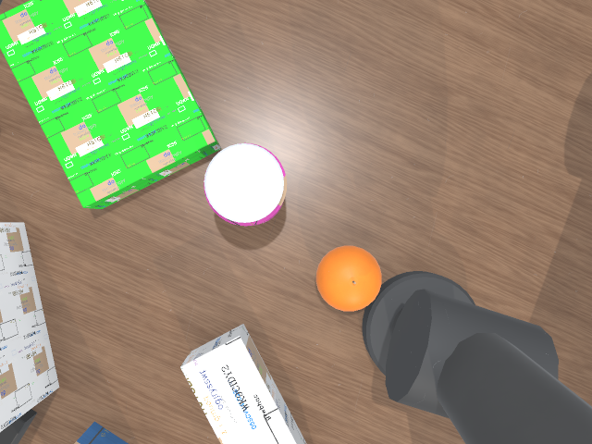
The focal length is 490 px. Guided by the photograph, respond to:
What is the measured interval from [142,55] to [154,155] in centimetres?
11.0

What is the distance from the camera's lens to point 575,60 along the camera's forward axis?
609 millimetres

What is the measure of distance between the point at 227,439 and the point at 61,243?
0.30 metres

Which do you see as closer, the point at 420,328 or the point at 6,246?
the point at 420,328

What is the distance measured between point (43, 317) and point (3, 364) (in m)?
0.10

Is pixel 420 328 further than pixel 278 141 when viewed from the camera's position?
No

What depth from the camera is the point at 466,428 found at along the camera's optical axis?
331mm

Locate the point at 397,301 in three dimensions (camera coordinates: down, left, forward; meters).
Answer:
(0.091, -0.117, 0.565)

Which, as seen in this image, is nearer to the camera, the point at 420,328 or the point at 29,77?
the point at 420,328

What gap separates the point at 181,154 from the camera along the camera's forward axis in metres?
0.53

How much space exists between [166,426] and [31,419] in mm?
155

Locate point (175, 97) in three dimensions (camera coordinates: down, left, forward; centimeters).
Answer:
(-13.5, 13.1, 53.2)

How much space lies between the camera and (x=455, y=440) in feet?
1.98

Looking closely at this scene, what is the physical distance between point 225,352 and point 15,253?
260mm

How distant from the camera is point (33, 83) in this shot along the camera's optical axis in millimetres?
526

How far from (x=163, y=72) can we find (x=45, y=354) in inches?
13.75

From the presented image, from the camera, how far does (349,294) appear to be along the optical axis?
20.87 inches

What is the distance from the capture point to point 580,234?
609 mm

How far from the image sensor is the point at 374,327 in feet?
1.85

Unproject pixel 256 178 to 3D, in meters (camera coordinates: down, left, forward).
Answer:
(-0.040, 0.036, 0.451)

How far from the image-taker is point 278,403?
1.804 ft
